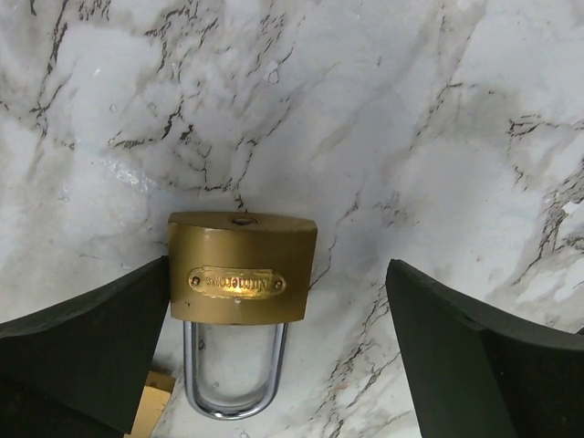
**Can you tell if the point at (245, 389) is more than 300 mm away from the camera? Write 1 for yes and 0 for no.**
0

**Can you tell if the point at (369, 116) is more than 200 mm away from the camera? Write 1 for yes and 0 for no.**
0

**Can you tell if the point at (537, 23) is more than 70 mm away from the camera? Write 1 for yes and 0 for no.**
1

**Can you tell if the point at (553, 57) is more than 190 mm away from the camera? Write 1 for yes and 0 for no.**
0

**Can you tell if the point at (309, 324) is more than 400 mm away from the camera? Write 1 for yes and 0 for no.**
0

**Can you tell if the point at (52, 414) is more than 200 mm away from the camera? Write 1 for yes and 0 for no.**
0

**Could you estimate how far the point at (479, 398) is from the camera (millimetres)? Number only.**
76

**Length of the straight line joining the point at (245, 389) and the point at (553, 57) (millimetres)? Number only.**
202

